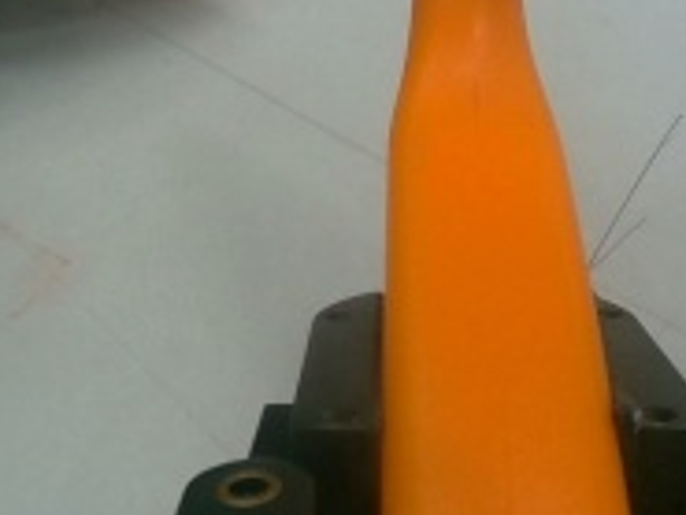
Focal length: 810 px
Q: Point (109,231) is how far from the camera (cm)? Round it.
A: 26 centimetres
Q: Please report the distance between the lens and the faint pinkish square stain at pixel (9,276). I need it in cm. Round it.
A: 26 centimetres
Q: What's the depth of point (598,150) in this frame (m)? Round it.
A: 0.23 metres
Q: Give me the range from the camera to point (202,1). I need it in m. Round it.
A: 0.33 metres
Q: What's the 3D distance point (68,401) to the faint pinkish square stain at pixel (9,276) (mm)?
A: 58 millimetres
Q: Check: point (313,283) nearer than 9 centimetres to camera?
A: Nope
